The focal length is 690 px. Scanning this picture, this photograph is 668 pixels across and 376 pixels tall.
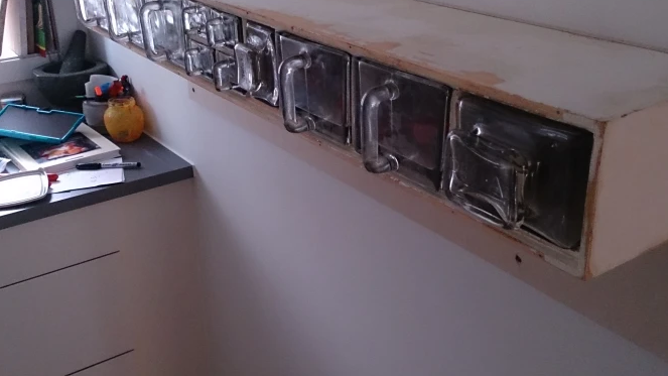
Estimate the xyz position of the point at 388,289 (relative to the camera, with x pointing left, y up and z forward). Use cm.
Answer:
(-9, -17, 113)

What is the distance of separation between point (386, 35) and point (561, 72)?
209 mm

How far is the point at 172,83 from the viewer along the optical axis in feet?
5.48

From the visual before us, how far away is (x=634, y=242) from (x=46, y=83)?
1.82 metres

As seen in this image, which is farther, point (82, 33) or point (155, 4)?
point (82, 33)

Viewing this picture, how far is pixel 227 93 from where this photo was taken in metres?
1.02

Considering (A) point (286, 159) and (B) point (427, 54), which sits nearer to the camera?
(B) point (427, 54)

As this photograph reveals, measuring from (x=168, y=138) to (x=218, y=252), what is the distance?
335mm

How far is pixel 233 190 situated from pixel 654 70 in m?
1.08

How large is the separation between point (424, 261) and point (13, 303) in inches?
41.8

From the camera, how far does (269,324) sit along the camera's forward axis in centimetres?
155

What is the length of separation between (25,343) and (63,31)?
963 mm

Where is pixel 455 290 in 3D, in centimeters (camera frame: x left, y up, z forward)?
(-17, -15, 99)

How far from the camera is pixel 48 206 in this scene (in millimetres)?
1562

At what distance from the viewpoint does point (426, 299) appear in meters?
1.05

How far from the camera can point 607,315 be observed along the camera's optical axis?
0.75 meters

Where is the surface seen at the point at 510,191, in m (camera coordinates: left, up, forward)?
(-0.15, 0.00, 0.59)

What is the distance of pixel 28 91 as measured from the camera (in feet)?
6.91

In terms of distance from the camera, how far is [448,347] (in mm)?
1036

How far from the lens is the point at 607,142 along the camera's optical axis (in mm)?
497

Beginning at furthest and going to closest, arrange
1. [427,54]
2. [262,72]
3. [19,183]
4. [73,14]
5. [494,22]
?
[73,14], [19,183], [262,72], [494,22], [427,54]

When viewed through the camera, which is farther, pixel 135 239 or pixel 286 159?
pixel 135 239

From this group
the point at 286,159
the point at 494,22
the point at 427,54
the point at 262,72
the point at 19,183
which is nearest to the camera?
the point at 427,54
